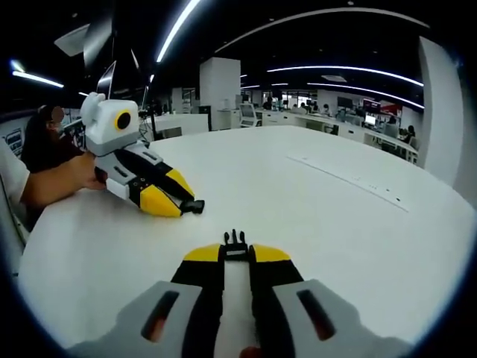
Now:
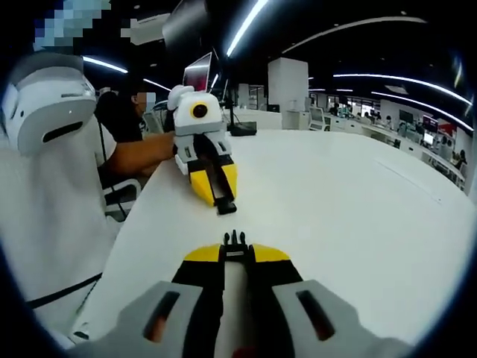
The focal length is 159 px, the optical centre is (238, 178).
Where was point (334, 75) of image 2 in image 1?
[268, 71]
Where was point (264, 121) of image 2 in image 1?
[191, 124]
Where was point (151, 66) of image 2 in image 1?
[85, 78]
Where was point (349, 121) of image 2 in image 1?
[283, 114]
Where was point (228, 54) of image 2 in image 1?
[159, 59]
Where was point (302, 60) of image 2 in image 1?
[235, 59]
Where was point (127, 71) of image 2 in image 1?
[62, 85]
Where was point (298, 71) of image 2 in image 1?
[230, 70]
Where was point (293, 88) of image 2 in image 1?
[224, 87]
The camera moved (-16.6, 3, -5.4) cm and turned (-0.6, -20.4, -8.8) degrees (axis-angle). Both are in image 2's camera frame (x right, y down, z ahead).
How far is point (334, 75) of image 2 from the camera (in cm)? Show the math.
Same point in image 1: (268, 71)
Lens distortion: too large to triangulate
Depth: about 372.6 cm
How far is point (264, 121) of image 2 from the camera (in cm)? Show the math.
Same point in image 1: (191, 124)
Lens distortion: too large to triangulate
Depth: about 204.0 cm
